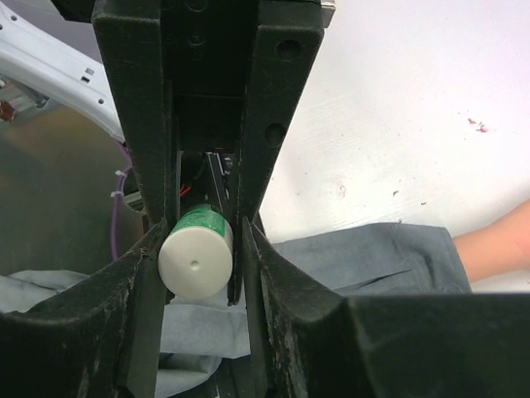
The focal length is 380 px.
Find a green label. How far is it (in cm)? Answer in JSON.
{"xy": [200, 216], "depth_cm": 13.4}
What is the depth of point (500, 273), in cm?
35.6
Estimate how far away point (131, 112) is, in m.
0.137
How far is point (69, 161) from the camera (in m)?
0.627
